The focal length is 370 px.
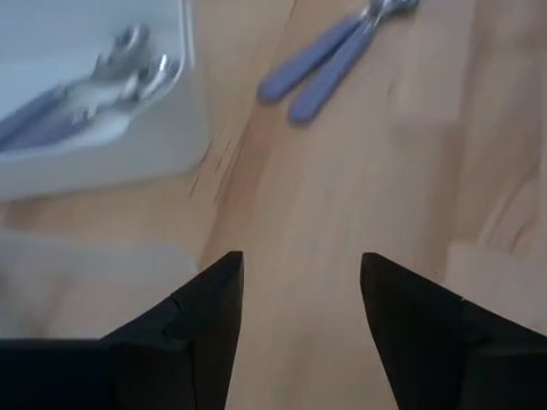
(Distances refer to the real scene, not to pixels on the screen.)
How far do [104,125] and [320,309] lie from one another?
0.627 ft

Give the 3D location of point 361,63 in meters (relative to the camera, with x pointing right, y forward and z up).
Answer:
(0.063, 0.264, 0.101)

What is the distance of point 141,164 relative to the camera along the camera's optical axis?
0.222 metres

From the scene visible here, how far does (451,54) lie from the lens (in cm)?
26.1

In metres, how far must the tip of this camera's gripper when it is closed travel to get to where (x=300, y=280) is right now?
0.105

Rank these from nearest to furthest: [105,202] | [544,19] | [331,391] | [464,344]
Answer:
1. [464,344]
2. [331,391]
3. [105,202]
4. [544,19]

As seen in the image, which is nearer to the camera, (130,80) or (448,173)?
(448,173)

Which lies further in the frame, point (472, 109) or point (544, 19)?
point (544, 19)

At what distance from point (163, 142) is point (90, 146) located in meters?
0.037

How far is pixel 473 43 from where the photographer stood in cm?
26.3

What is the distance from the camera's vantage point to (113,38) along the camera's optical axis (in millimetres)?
281

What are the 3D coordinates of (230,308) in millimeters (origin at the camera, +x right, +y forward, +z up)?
(-10, 85, -24)

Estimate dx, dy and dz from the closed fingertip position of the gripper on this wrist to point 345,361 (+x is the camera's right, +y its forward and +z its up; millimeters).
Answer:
(28, 85, -63)

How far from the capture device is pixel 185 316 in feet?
0.218

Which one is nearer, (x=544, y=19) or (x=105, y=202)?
(x=105, y=202)

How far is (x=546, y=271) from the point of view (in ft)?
0.663

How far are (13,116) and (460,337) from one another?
300 mm

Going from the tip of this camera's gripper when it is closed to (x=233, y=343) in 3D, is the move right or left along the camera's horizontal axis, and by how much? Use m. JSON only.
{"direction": "left", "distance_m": 0.020}

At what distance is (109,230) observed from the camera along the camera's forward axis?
232mm

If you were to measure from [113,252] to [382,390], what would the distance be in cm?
17.3

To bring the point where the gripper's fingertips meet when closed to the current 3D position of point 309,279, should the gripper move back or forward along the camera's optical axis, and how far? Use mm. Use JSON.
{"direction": "forward", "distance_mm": 102}

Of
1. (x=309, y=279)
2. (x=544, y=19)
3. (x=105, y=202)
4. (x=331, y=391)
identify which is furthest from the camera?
(x=544, y=19)

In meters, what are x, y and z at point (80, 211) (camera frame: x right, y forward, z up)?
(-0.126, 0.239, -0.004)

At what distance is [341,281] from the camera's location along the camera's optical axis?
8.24 inches

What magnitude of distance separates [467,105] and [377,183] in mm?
85

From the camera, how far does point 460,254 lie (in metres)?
0.210

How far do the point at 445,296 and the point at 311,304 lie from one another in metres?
0.135
